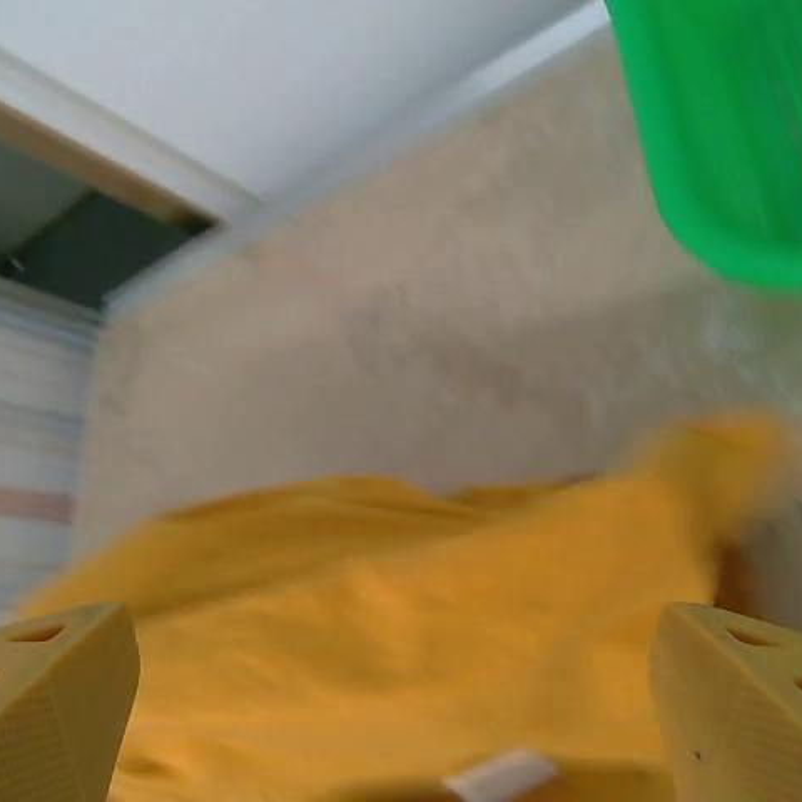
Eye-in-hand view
What is the two-direction offset between the gripper axis and the cloth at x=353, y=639? Answer in centimeters.

left 1.5 cm / down 12.1 cm

would 7 cm of forward travel leave the gripper short of the cloth

yep

